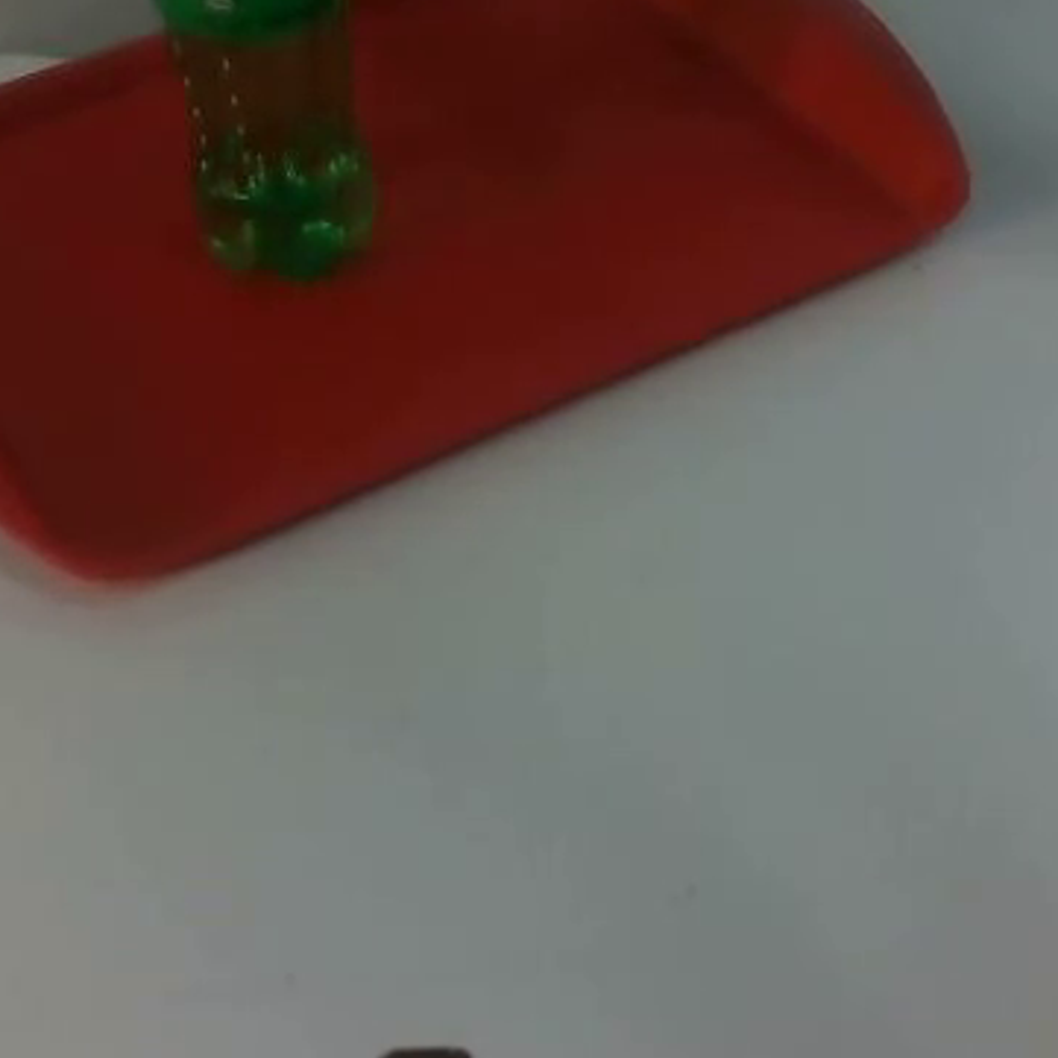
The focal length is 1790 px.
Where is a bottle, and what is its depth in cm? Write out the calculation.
Location: (256, 16)
Endpoints: (187, 115), (353, 93)
Size in pixels = √((353 - 187)² + (115 - 93)²) = 167 px
Real size ≈ 5.3 cm
Depth = focal length × real size / size in pixels = 1790 × 5.3 / 167 = 56.8 cm
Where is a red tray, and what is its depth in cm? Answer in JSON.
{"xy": [634, 153], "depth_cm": 65.8}
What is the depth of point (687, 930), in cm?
45.0
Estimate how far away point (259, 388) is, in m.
0.578
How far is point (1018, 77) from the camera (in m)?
0.693
